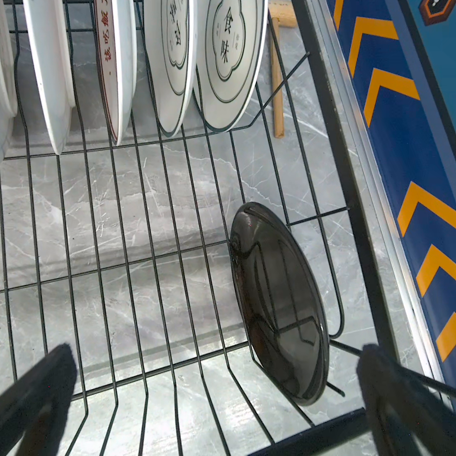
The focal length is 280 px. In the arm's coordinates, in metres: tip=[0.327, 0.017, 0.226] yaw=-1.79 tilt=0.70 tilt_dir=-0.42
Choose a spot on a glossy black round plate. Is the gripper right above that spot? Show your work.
Glossy black round plate: pixel (280, 303)
Spot straight below the gripper: (185, 294)
Offset right in the picture ≈ 0.069 m
Offset up in the picture ≈ 0.001 m
Picture right, in the arm's axes = (cos(yaw), sin(yaw)) = (cos(-1.79), sin(-1.79)) = (-0.217, -0.976)
Picture up, in the arm's axes = (-sin(yaw), cos(yaw)) = (0.976, -0.217)
Move = offset right × picture right + offset up × picture up = 0.069 × (-0.217, -0.976) + 0.001 × (0.976, -0.217) = (-0.014, -0.068) m
Goal = tip + move = (0.327, 0.017) + (-0.014, -0.068) = (0.313, -0.051) m
Length of the move = √((-0.014)² + (-0.068)²) = 0.069 m
Lined up (within 0.02 m)? 0.069 ≥ 0.02, so no
